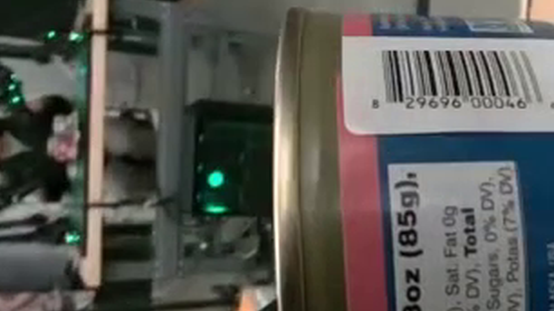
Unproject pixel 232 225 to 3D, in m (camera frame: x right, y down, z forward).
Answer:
(-0.201, 0.345, 2.958)

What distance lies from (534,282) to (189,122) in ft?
8.649

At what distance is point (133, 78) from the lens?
10.738 feet

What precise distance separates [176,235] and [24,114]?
3.088 ft

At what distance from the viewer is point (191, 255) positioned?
296.5cm

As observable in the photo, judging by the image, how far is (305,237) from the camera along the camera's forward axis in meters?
0.068

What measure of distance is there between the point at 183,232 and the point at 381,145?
2.821m

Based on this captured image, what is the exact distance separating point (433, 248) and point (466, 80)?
0.95 inches

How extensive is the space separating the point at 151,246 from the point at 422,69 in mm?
3028

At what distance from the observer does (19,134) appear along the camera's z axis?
3.058m

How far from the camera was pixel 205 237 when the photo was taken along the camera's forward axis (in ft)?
9.675

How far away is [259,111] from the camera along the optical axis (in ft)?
8.943

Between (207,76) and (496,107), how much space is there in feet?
10.651

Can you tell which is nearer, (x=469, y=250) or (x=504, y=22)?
(x=469, y=250)

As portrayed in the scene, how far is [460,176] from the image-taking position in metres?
0.067

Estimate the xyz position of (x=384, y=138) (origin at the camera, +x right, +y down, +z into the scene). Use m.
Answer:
(0.013, -0.002, 0.070)

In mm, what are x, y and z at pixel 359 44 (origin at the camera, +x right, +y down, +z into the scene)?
(11, -15, 80)

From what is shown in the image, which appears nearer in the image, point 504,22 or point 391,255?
point 391,255

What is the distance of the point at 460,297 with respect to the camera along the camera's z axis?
6.5 centimetres

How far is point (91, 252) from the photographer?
271.3cm
